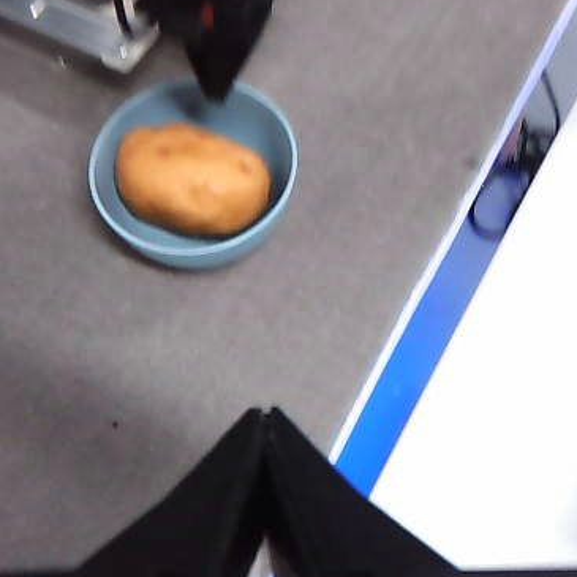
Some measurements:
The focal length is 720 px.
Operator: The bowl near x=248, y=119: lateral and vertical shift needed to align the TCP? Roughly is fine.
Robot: The in-plane displacement between the gripper axis and the bowl amounts to 10 millimeters to the left and 14 millimeters up.
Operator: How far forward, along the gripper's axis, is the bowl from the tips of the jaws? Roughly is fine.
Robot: Counting only the direction the gripper points, the bowl is ahead of the jaw tips by 341 millimeters.
